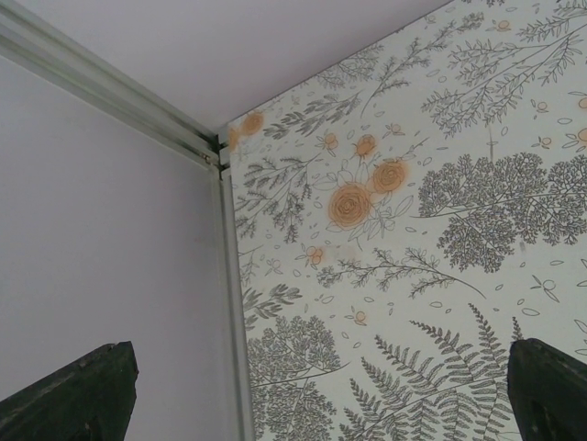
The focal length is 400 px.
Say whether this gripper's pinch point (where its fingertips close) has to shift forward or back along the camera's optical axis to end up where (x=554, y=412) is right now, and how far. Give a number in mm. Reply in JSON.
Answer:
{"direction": "back", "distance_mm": 21}

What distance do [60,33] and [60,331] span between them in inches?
9.54

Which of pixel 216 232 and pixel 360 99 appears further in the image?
pixel 216 232

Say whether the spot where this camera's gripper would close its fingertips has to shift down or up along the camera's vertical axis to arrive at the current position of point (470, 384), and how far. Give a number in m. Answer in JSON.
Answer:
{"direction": "down", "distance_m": 0.072}

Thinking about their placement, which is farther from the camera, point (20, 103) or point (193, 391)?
point (193, 391)

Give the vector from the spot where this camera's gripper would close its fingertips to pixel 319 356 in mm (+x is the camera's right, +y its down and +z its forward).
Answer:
(14, 73, 218)

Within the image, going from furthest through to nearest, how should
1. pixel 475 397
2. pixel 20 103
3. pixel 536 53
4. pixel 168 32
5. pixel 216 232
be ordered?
pixel 216 232
pixel 168 32
pixel 20 103
pixel 536 53
pixel 475 397

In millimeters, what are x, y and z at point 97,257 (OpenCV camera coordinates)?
(-154, 29, 320)

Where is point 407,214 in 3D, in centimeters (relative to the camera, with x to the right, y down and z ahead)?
(9.0, -0.5, 30.8)

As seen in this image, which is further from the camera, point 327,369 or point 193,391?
point 193,391

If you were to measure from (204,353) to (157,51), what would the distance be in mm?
281

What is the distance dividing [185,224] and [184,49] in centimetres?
16.9

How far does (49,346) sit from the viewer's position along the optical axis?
0.876 feet

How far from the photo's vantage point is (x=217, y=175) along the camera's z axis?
0.472m

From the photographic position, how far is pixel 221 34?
35.6cm

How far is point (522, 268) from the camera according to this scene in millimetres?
254

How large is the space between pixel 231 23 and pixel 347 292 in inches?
9.85

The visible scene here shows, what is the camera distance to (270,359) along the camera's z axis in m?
0.337

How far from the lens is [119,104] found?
0.385 m

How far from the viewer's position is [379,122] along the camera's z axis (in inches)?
13.61

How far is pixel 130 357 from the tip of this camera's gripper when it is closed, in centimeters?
4.5

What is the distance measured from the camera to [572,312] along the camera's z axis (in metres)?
0.233

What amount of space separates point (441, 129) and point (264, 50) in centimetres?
18.4

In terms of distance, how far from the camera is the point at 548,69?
0.281 meters

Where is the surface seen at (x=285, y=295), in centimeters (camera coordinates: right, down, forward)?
(-0.6, 6.5, 34.7)

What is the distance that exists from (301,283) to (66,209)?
194 mm

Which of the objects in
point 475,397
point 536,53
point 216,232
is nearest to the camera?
point 475,397
